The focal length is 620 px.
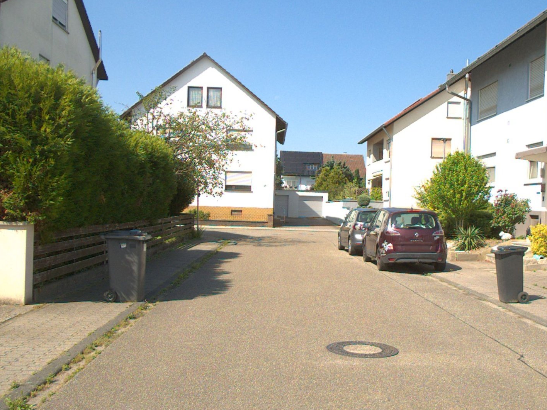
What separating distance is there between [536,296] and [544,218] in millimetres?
8930

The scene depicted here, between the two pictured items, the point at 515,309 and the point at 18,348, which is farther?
the point at 515,309

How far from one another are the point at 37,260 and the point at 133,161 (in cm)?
537

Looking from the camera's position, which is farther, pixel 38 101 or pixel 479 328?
pixel 38 101

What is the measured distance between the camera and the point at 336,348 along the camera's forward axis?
6.82 m

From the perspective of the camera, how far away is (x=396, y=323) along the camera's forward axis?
27.5 feet

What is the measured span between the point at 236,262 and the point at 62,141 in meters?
8.73

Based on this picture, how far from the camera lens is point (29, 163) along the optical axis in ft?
29.7

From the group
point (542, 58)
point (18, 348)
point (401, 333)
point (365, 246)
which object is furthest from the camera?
point (542, 58)

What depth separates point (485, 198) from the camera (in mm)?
21031

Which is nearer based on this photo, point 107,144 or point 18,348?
point 18,348

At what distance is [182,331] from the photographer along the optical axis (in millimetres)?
7764

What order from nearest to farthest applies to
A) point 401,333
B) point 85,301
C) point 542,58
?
point 401,333
point 85,301
point 542,58

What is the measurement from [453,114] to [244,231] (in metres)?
18.8

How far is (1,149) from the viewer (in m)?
9.20

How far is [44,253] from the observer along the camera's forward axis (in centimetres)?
998

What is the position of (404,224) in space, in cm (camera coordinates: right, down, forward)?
(342, 49, 1617)

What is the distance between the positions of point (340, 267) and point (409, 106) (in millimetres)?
29717

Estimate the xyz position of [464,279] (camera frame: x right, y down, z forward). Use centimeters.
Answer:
(435, 162, 1400)

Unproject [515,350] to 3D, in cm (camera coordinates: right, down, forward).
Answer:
(278, 159, 703)

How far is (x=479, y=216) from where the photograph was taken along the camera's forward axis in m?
21.8

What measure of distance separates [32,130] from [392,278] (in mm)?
8276

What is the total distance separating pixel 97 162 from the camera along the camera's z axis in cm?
1114
